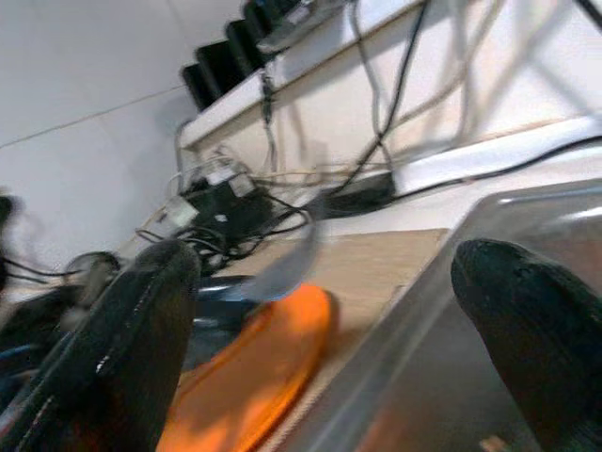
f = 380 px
Can you tell me whether the spot at <436, 285> or the spot at <80, 128> is closer to the camera?
Answer:
spot at <436, 285>
Can you tell me whether the spot at <548, 99> or the spot at <357, 303> is closer to the camera?
Answer:
spot at <357, 303>
Can you tell me whether the spot at <180, 298> or the spot at <414, 299> is closer to the camera?
Answer:
spot at <180, 298>
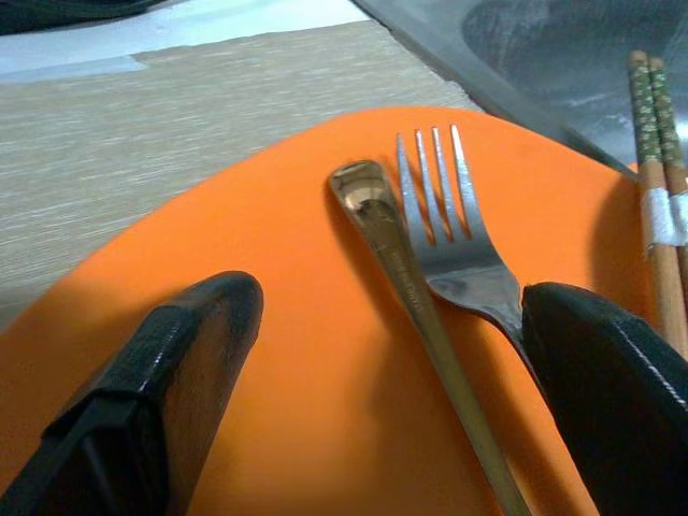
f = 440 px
Can you tell me whether the spot at <453, 102> or the spot at <467, 488> is closer to the camera?
Answer:
spot at <467, 488>
Can you tell me whether the spot at <354, 34> or the spot at <613, 208> is closer to the camera?
Answer:
spot at <613, 208>
Can you tell me whether the spot at <430, 95> or the spot at <287, 271> is closer to the camera?
Answer:
spot at <287, 271>
